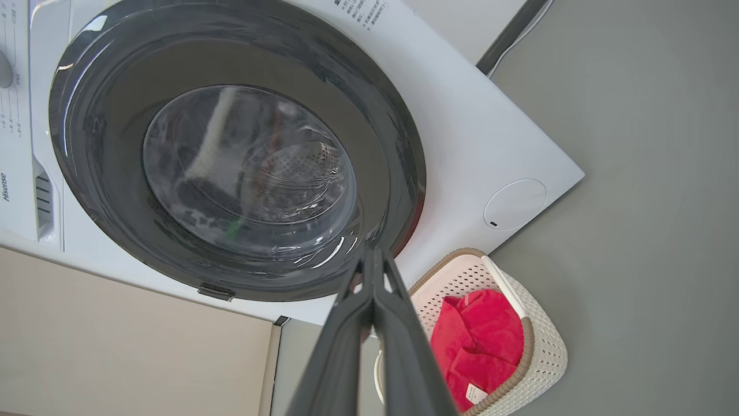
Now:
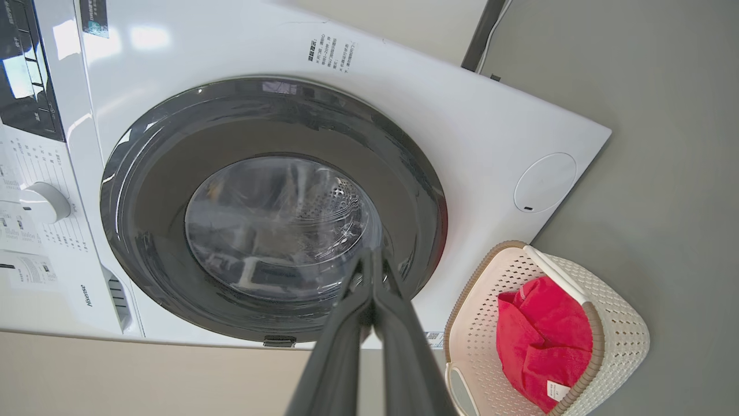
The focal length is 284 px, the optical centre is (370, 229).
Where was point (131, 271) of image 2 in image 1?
[69, 172]
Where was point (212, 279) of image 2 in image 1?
[156, 204]
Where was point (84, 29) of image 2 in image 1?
out of view
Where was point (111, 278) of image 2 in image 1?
[40, 176]
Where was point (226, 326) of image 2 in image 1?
[162, 262]
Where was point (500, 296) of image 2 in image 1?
[445, 298]
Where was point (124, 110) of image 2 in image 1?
out of view
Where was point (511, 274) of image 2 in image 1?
[462, 281]
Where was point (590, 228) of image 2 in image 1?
[541, 257]
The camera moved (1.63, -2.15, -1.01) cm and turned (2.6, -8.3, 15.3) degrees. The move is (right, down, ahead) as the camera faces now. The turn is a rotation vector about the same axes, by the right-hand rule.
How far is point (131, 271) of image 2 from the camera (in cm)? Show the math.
Match in image 1: (69, 172)
Lens distortion: too large to triangulate
Depth ≈ 44.8 cm
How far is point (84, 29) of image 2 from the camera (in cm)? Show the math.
Match in image 1: out of view, so can't triangulate
Depth ≈ 30.5 cm
